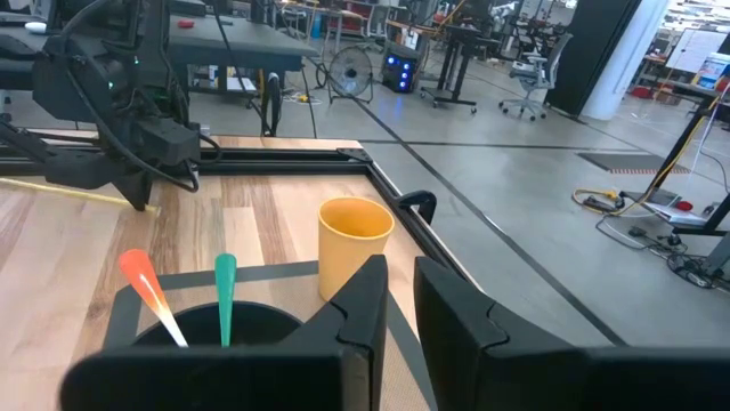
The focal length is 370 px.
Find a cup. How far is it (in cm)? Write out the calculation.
Position in the image: (356, 220)
Endpoints: (318, 248), (383, 248)
Size in pixels = 383 - 318 = 65 px
True size ≈ 6.8 cm
Depth = focal length * true size / size in pixels = 370 * 6.8 / 65 = 38.7 cm
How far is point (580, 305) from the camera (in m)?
1.861
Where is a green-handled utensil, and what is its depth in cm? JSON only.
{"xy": [224, 260], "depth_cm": 30.2}
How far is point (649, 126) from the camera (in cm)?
552.1
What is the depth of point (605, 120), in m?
5.608
